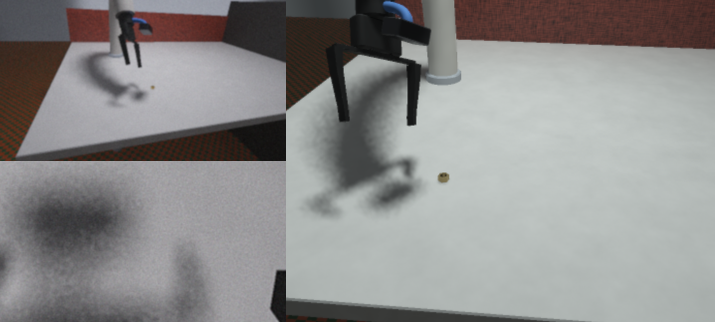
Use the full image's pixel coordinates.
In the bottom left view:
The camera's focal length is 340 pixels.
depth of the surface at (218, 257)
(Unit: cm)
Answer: 26.9 cm
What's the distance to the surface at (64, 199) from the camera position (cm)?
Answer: 21.4 cm
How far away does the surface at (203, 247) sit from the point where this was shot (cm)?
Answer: 26.3 cm
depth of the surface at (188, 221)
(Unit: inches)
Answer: 10.1 in
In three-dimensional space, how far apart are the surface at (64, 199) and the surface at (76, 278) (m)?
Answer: 0.051 m
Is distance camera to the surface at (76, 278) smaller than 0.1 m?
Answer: nope
